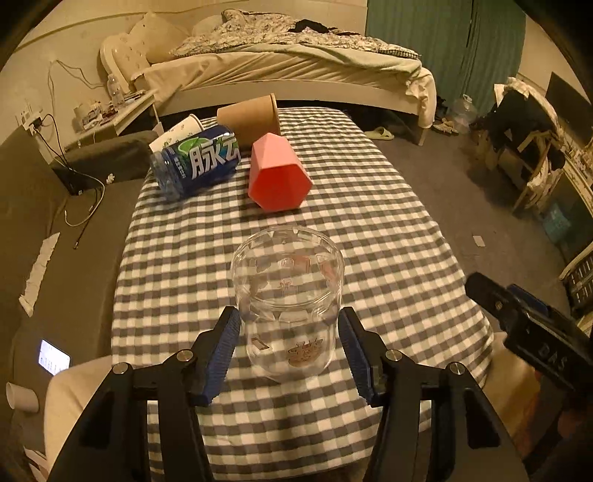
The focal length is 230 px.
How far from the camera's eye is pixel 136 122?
885 millimetres

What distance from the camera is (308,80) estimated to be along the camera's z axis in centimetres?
102.2

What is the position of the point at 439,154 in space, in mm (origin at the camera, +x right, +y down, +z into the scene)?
(1165, -772, 1346)

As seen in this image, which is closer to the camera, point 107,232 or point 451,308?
point 451,308

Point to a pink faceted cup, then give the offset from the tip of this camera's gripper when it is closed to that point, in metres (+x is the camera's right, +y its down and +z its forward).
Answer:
[276, 174], offset (-0.012, -0.114, 0.085)

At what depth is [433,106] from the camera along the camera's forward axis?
3.477 ft

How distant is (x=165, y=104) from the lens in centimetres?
102.4

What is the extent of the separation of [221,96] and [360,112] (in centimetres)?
100.8

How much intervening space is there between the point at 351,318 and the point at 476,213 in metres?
1.462

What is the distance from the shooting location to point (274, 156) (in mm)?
221

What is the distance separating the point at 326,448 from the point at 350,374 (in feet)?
0.217

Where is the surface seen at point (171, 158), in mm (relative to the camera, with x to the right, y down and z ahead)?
(-135, -110, 221)

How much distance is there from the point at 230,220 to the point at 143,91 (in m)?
1.244

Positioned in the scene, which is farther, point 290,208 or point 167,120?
point 167,120

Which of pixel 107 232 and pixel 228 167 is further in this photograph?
pixel 107 232

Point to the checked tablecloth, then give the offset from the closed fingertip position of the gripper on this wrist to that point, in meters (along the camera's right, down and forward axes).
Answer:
[389,229], offset (0.118, -0.064, 0.116)

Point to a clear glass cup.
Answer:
(287, 297)

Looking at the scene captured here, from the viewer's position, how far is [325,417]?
0.143 meters

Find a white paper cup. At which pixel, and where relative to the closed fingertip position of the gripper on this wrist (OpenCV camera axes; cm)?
(177, 132), offset (-15.8, -20.9, 13.5)

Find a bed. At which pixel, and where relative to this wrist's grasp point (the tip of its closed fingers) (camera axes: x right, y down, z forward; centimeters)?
[296, 70], offset (4.7, -107.2, 84.6)

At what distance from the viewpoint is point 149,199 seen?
26.7 centimetres

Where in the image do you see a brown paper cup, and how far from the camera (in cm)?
(250, 114), 27.4 cm

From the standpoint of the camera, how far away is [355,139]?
0.360 m
